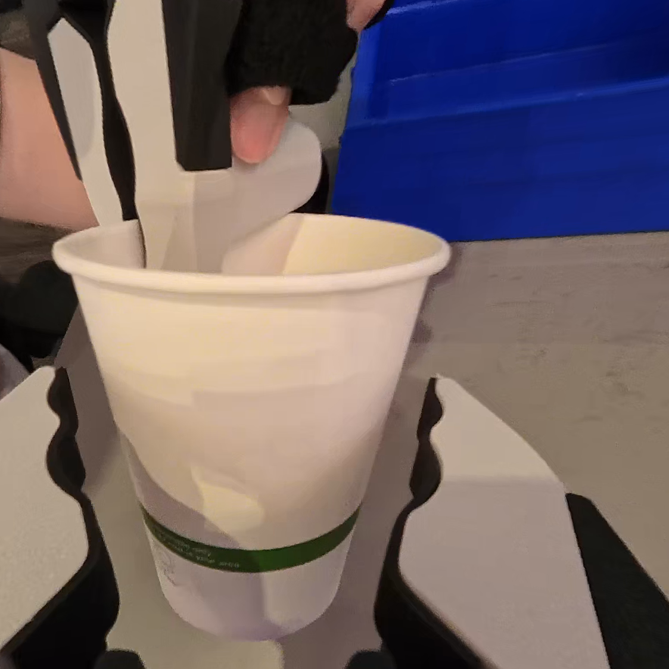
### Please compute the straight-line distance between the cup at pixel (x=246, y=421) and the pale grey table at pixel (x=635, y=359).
Approximately 26 cm.

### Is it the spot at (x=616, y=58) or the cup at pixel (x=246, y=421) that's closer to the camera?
The nearer one is the cup at pixel (x=246, y=421).

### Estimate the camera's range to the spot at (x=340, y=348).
The spot at (x=340, y=348) sits about 9 cm away.

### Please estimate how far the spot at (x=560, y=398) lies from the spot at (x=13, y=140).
Around 36 cm.

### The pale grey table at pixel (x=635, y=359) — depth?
Depth: 29 cm.

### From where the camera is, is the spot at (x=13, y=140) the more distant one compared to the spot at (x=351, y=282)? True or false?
True.

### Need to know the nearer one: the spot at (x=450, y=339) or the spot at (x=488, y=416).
Should be the spot at (x=488, y=416).

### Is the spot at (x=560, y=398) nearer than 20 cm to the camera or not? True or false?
False.

